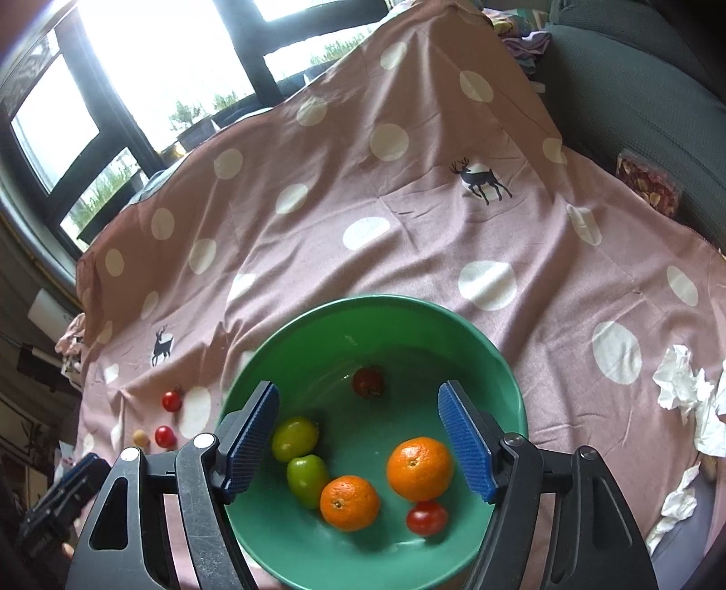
- camera to the surface at <550, 272> distance pls
- 24.5 centimeters
- Which is farther away in this picture, the surface at <149, 358> or the surface at <166, 110>?
- the surface at <166, 110>
- What depth would a depth sensor at the camera report for the surface at <480, 226>?
- 32.2 centimeters
- What's the depth of the surface at <420, 435> in this frame?
- 20.2 centimeters
- At what distance from the camera does the surface at <343, 137> appear?
- 43.7 centimeters
